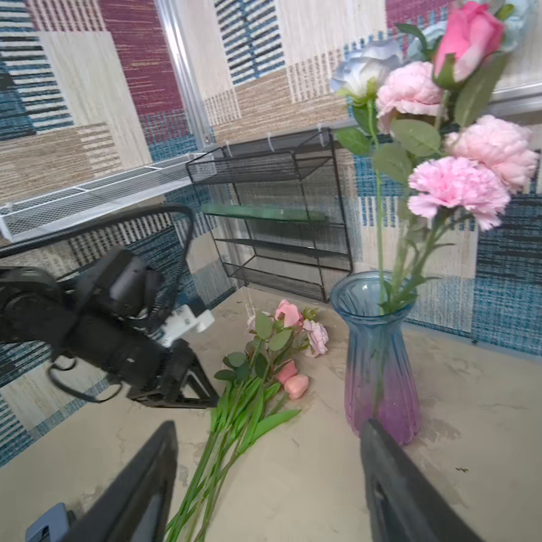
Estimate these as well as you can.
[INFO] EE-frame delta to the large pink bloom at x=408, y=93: right by 0.136 meters, then up by 0.098 meters, then forward by 0.284 meters
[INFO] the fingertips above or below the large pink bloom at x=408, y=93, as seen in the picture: below
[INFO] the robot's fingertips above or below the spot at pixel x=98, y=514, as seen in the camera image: above
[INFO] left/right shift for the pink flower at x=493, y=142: right by 0.193 meters
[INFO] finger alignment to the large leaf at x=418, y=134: right by 0.142 meters, then up by 0.064 meters
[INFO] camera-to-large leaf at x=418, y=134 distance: 0.299 meters
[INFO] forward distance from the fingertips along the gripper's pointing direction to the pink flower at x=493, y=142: 0.224 meters
